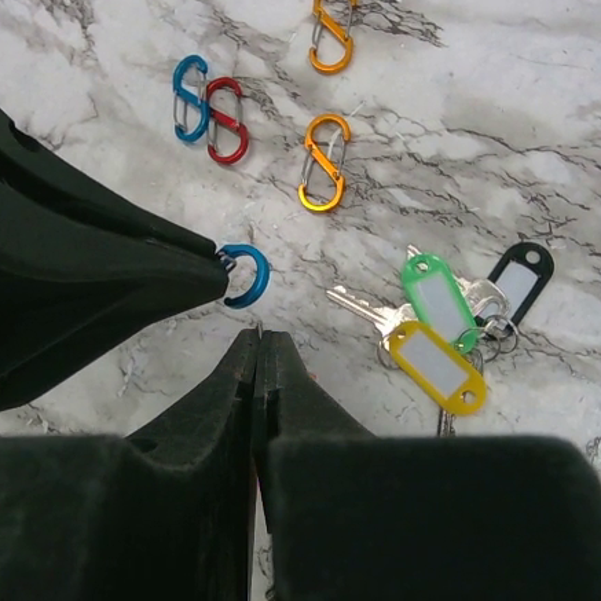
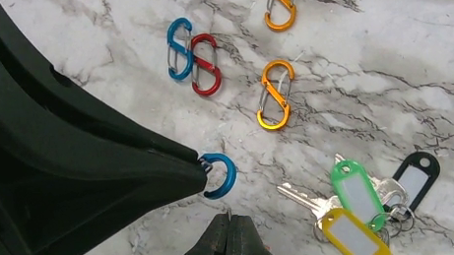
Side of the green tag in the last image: right.
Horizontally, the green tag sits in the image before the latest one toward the right.
